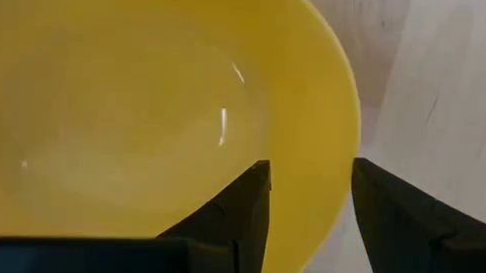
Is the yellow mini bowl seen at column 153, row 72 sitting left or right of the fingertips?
left

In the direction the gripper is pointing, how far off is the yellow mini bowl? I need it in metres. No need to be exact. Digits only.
0.04

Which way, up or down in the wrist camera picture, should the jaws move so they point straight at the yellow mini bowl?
up

